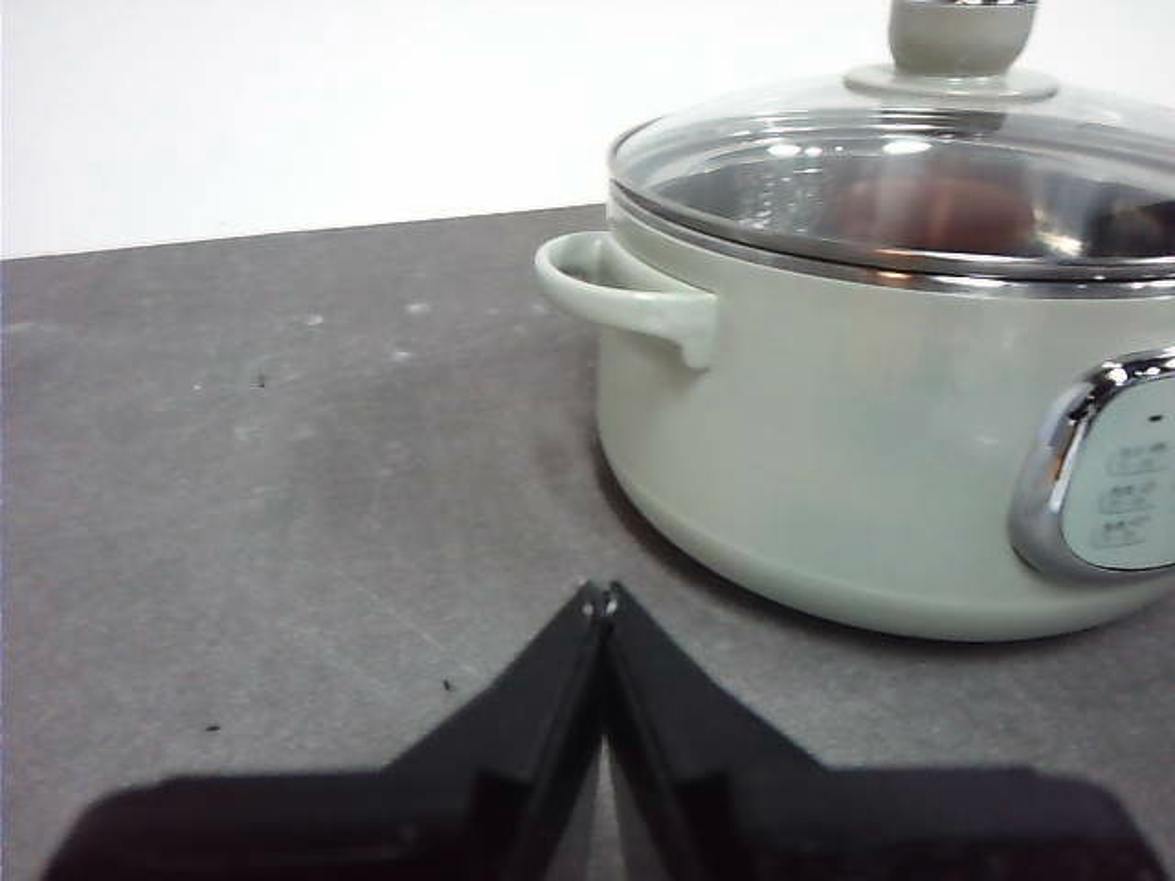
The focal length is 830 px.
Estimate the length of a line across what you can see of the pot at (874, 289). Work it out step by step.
Physical span: about 18.9 cm
Opposite edges: (855, 70), (855, 624)
Apparent span = 624 - 70 = 554 px
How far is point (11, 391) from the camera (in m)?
0.461
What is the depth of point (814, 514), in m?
0.251
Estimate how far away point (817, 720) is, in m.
0.260
